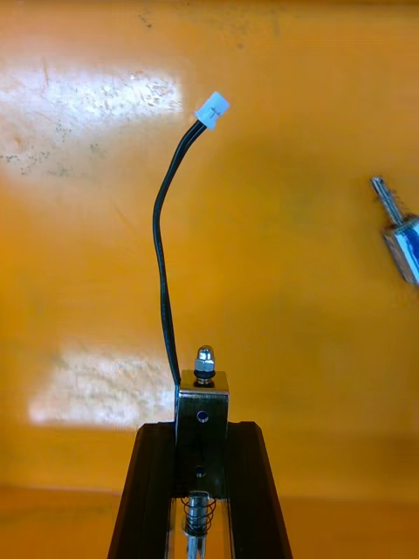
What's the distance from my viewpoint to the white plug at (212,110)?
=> 14.8 cm
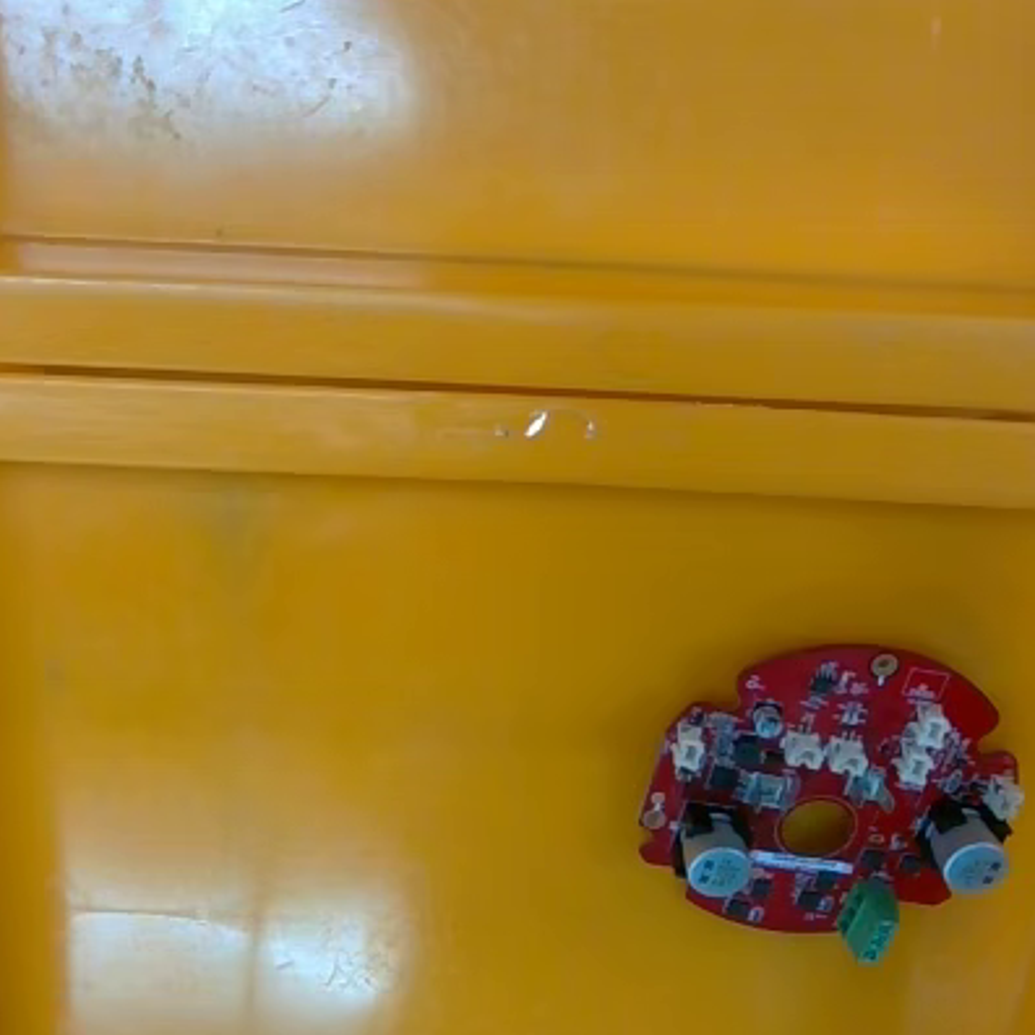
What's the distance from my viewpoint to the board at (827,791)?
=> 26.0 cm
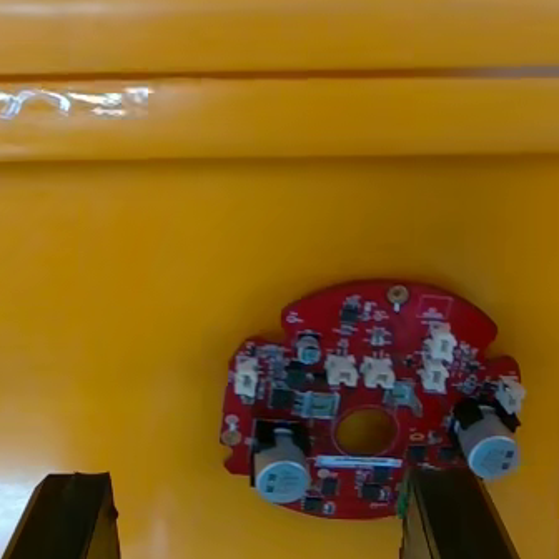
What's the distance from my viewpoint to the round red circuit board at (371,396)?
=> 20.0 cm
